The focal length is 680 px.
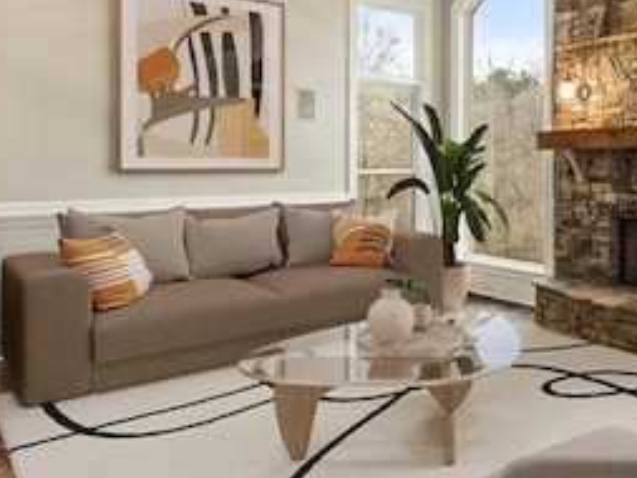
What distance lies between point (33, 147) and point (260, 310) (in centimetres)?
188

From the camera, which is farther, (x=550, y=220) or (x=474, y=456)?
(x=550, y=220)

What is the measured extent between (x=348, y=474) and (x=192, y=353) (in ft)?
5.27

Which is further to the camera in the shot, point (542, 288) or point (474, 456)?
point (542, 288)

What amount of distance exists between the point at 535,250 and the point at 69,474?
3855 millimetres

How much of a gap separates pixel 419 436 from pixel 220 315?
1480mm

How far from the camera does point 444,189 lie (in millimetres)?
5342

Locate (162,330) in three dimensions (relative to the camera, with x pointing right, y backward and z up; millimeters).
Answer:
(-756, -3991, -463)

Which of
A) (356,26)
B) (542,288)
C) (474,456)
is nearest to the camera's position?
(474,456)

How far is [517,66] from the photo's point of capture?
566 centimetres

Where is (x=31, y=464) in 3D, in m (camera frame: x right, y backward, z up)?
(-1.06, -3.18, -0.87)

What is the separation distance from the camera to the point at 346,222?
507cm

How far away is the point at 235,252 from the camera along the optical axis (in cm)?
477

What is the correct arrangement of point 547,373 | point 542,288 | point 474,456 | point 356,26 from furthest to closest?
point 356,26 > point 542,288 > point 547,373 > point 474,456

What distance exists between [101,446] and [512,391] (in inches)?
75.2

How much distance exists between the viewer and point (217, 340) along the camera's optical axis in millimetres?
4209

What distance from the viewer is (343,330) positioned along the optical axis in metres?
3.41

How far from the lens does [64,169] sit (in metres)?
5.00

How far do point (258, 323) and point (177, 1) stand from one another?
2450 mm

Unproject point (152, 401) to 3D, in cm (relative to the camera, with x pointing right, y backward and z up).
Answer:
(-76, -383, -79)

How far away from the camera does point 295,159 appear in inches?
228

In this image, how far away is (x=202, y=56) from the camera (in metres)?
5.26

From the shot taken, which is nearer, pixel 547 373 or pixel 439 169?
pixel 547 373
